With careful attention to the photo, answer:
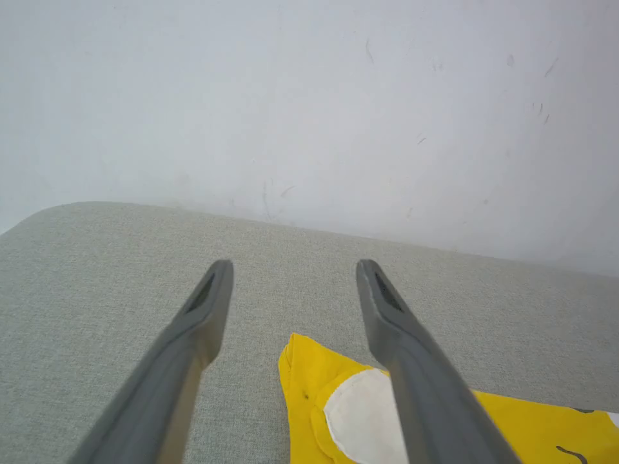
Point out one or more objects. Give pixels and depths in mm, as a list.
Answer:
- garment (540, 428): 229 mm

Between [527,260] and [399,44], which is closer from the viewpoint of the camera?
[399,44]

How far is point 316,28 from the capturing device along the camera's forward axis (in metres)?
0.419

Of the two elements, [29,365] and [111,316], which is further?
[111,316]

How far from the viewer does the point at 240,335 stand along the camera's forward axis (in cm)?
25.8

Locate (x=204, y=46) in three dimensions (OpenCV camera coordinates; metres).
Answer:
(-0.148, -0.261, 0.432)

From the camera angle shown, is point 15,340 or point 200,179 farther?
point 200,179

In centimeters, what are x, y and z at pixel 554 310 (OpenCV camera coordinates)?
(28.9, 9.3, 37.1)

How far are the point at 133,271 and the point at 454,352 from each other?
0.308 meters

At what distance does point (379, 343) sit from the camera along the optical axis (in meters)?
0.081

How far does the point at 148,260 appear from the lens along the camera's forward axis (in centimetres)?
32.3

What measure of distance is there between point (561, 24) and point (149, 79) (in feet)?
1.918

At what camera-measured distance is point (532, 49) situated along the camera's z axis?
0.427 metres

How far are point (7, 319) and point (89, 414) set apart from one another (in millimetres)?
123

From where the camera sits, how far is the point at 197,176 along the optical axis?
1.780 feet

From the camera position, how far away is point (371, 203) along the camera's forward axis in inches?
22.43

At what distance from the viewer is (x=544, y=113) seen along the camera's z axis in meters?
0.476

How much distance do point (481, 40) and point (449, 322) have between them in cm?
38.3
